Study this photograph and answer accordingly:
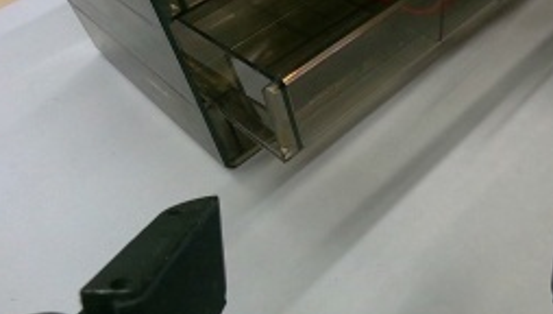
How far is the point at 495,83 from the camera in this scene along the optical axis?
0.704 feet

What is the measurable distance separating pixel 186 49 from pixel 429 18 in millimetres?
89

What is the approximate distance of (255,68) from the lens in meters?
0.148

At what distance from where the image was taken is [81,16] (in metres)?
0.260

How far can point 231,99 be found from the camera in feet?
0.593

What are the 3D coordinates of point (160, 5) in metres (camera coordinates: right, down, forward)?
(-0.034, -0.046, 0.154)

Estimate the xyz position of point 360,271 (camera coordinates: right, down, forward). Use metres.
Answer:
(0.030, 0.041, 0.166)

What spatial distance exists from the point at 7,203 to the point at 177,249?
0.591ft

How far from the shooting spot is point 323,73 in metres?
0.150

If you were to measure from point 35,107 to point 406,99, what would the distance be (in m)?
0.191

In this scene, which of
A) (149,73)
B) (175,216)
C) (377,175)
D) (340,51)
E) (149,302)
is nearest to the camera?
(149,302)

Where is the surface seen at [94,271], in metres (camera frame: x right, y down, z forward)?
(-0.069, 0.044, 0.192)

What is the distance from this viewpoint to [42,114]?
26.5cm

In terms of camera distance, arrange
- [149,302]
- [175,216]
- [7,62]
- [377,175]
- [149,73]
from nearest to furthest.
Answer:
[149,302], [175,216], [377,175], [149,73], [7,62]

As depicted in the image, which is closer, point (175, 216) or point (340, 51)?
point (175, 216)

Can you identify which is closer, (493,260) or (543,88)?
(493,260)

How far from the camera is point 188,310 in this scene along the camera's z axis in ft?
0.260

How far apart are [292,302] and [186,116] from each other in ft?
0.300

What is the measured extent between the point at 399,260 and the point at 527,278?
0.045 m

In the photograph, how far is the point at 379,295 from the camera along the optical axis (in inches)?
6.23

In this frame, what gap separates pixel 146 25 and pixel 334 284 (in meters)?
0.109

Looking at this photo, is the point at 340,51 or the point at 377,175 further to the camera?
the point at 377,175

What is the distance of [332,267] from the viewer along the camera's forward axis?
170mm
